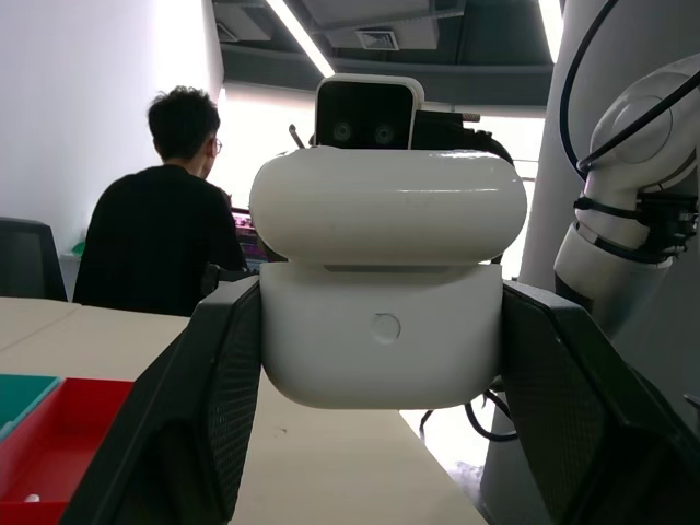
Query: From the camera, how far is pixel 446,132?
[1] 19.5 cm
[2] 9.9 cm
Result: [1] 19.5 cm
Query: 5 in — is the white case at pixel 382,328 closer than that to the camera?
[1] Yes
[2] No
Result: [1] Yes
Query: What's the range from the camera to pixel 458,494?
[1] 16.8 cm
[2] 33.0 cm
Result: [2] 33.0 cm
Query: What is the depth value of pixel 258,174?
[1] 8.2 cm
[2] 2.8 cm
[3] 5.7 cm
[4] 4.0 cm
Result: [1] 8.2 cm
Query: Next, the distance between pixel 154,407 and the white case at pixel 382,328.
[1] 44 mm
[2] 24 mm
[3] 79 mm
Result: [1] 44 mm
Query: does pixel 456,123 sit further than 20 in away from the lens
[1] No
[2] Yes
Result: [1] No
